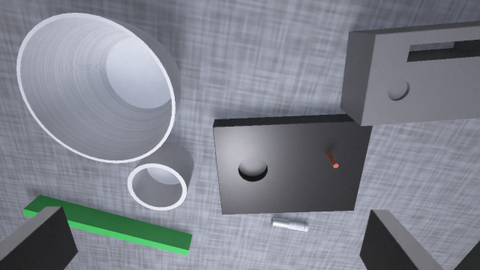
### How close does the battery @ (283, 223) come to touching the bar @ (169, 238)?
10 centimeters

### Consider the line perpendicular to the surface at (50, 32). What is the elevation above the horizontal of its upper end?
5 deg

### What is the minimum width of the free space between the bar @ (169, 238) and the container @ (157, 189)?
7 centimeters

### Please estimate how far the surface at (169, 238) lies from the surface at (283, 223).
14 centimeters

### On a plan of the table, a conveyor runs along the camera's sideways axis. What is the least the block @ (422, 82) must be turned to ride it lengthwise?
5 deg

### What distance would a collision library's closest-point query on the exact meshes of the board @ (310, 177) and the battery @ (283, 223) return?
2 centimeters

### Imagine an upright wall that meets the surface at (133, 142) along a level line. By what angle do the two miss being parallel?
9 deg

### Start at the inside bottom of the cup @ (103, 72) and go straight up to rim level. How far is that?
7 centimeters

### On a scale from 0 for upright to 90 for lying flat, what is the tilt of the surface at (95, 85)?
17 deg

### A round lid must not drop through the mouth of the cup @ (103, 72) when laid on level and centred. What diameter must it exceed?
9 centimeters

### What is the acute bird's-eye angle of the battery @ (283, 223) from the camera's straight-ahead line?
79 deg

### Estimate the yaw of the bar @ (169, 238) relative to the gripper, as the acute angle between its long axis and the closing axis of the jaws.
21 deg

